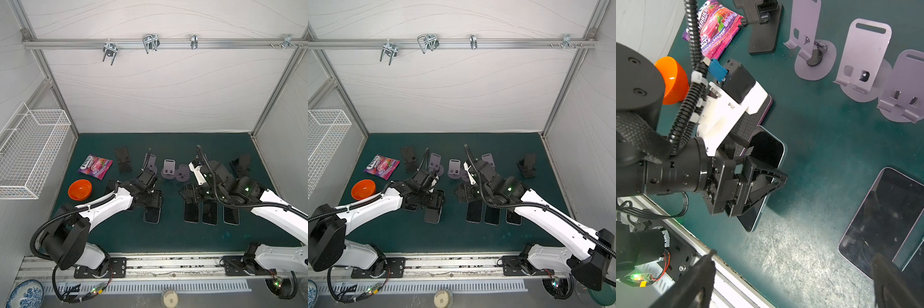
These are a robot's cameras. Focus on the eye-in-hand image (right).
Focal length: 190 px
**Question:** Along the approach axis only, how far from the fingertips to the purple stands at (x=865, y=56) (cm)?
**Answer:** 23.5 cm

**Question:** Sideways adjustment for the purple stands at (x=865, y=56) (cm)?
**Answer:** right by 10.5 cm

